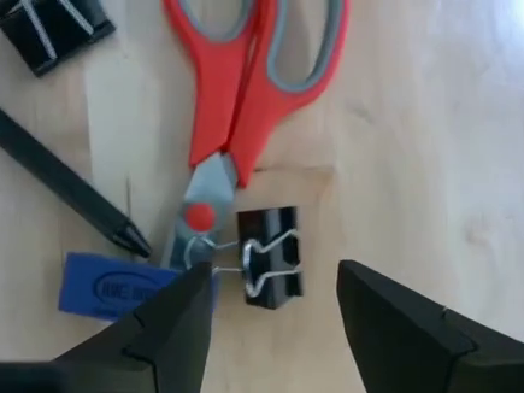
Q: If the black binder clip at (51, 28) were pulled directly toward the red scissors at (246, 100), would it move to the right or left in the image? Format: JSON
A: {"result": "right"}
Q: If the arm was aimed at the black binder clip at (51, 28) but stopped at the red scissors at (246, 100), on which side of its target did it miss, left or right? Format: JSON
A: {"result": "right"}
